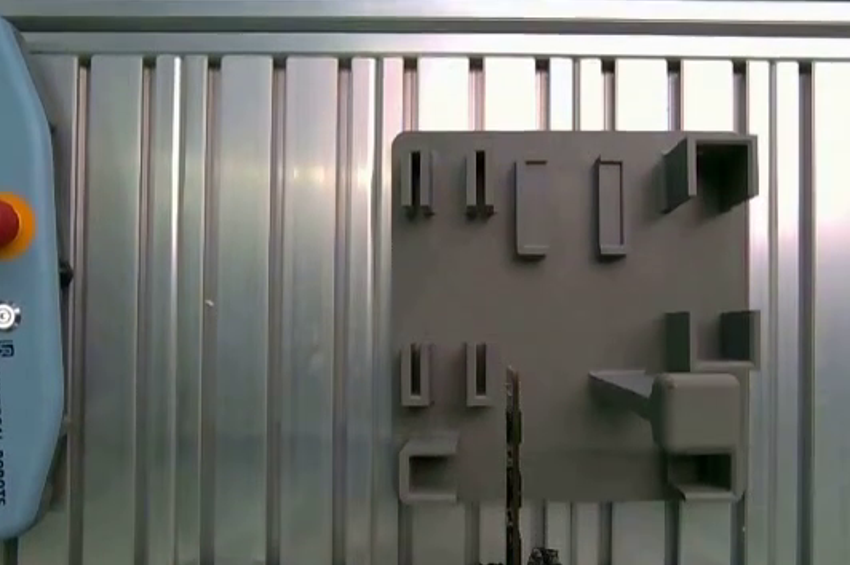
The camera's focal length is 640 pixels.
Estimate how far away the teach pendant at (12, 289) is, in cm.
35.1
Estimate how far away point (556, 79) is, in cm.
37.7
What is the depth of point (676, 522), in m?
0.376
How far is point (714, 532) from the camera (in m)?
0.374
